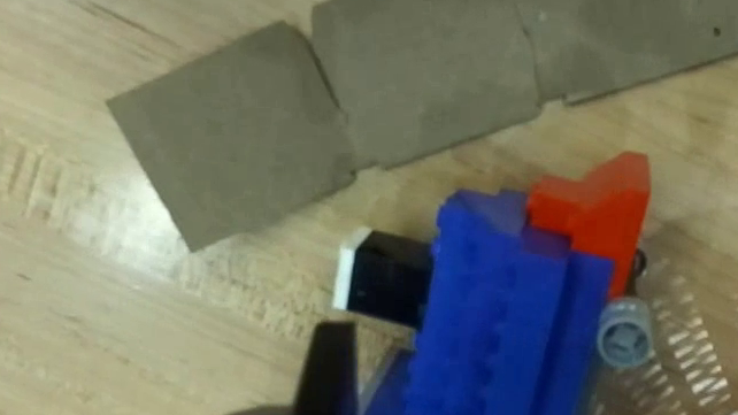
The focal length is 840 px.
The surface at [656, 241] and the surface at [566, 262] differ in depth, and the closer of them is the surface at [566, 262].
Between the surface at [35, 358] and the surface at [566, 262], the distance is 17.9 cm.
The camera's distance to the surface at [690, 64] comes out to 19.7 cm.
